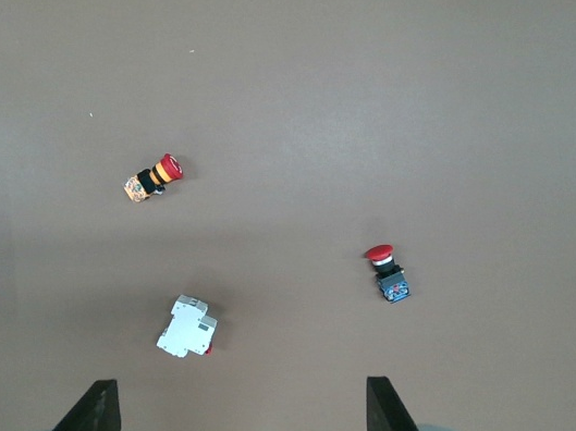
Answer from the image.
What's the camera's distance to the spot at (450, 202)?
about 61.4 cm

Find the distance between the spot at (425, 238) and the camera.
about 61.8 cm

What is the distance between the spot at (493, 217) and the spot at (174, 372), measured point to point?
about 52.3 cm

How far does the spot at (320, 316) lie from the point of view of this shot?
about 62.1 cm

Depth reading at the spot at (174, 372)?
about 61.8 cm

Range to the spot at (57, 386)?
about 61.1 cm

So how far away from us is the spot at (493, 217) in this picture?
about 61.9 cm

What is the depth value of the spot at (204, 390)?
about 62.3 cm

